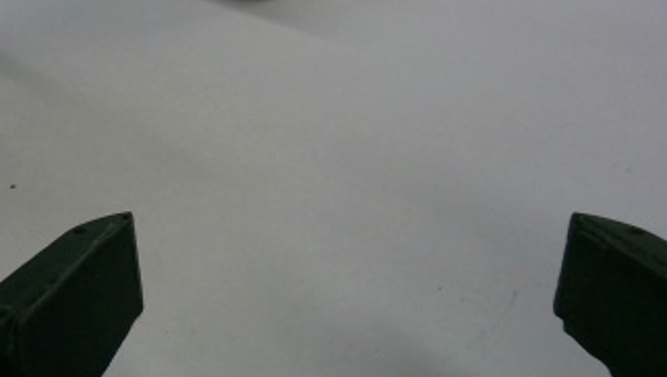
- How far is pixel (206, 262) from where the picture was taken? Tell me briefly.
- Close to 16.3 cm.
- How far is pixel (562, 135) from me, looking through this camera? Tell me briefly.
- It's 20.2 cm away.
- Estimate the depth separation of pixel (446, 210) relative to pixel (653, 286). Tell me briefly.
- 10.3 cm behind.
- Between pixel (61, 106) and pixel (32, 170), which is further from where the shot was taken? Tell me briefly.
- Probably pixel (61, 106).
